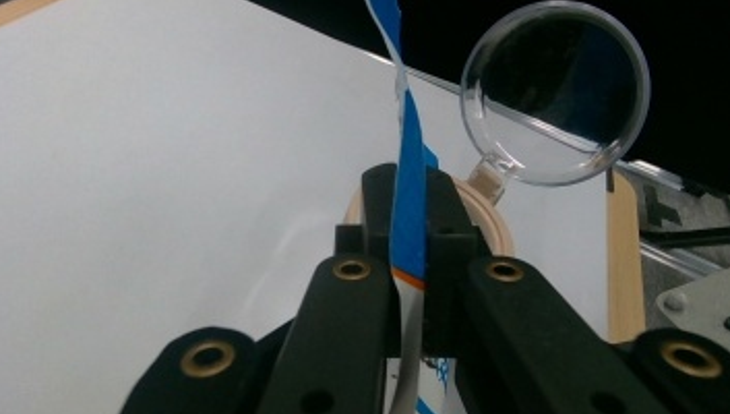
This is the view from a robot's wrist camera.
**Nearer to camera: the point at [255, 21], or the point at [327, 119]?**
The point at [327, 119]

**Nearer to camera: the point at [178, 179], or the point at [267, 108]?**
The point at [178, 179]

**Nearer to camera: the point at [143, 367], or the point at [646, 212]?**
The point at [143, 367]

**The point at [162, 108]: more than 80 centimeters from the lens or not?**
Nope

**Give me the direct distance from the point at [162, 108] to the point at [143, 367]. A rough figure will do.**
19 centimeters

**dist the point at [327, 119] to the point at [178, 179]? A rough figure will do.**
13 centimeters

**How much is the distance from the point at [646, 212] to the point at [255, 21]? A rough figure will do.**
145 centimeters

